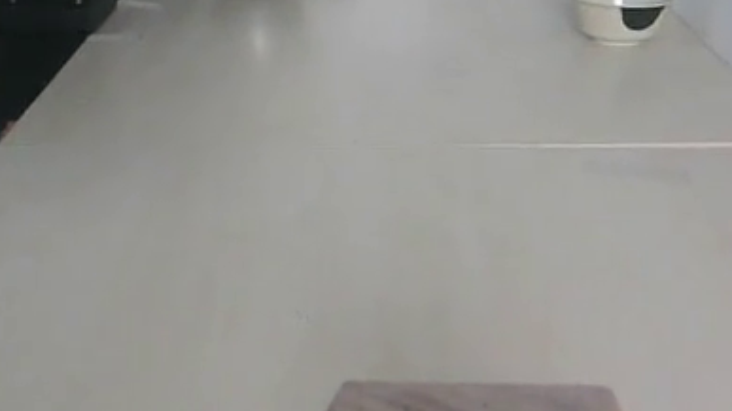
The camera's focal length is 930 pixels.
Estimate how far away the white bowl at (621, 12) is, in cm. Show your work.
Actual span: about 10.0 cm
Edge pixels: (577, 11), (664, 11)
Apparent span = 664 - 577 = 87 px
Depth = focal length * actual span / apparent span = 930 * 10.0 / 87 = 106.9 cm
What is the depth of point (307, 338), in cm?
57.9
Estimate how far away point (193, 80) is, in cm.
96.2
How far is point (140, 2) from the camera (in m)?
1.19
